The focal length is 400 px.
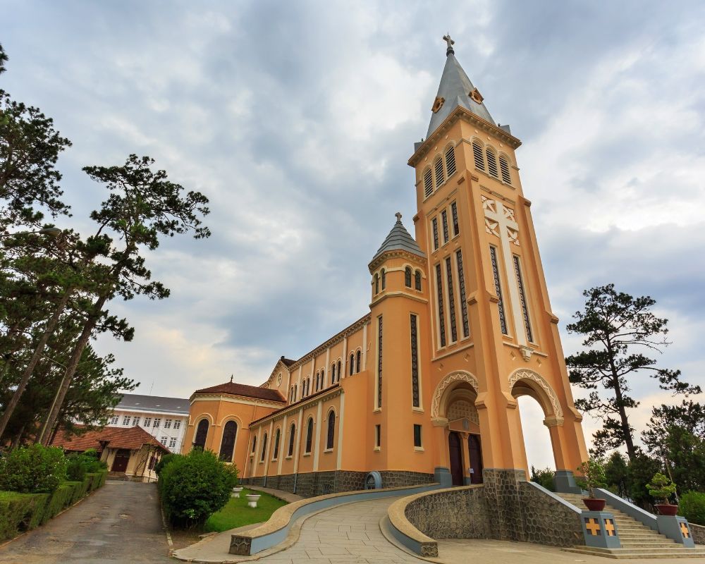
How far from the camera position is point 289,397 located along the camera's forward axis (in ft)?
121

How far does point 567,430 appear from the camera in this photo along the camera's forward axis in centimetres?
1847

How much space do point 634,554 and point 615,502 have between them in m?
4.17

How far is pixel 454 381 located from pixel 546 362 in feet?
15.7

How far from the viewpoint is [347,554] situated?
805 cm

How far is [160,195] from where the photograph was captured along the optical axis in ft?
57.8

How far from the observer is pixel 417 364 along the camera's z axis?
70.6 feet

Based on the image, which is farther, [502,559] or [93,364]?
[93,364]

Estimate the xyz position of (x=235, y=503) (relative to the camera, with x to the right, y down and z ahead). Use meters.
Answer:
(-5.26, 9.94, 17.83)

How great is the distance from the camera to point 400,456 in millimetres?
18781

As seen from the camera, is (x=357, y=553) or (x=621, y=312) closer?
(x=357, y=553)

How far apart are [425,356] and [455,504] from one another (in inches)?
333

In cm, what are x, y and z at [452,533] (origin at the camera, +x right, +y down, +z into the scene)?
(350, 881, 1395)

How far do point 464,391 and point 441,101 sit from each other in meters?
21.8

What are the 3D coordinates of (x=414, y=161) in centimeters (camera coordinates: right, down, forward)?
(465, -901, 2964)

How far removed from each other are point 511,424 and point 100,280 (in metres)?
17.1

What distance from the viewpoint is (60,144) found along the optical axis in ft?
49.2

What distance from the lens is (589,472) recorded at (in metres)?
14.0

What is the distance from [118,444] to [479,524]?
34.0 meters

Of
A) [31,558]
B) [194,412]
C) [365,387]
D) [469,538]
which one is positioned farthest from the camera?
[194,412]

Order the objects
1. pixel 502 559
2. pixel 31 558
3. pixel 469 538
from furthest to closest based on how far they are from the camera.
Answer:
pixel 469 538 → pixel 502 559 → pixel 31 558

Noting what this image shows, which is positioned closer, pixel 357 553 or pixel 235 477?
pixel 357 553

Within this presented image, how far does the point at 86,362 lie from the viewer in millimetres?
22797
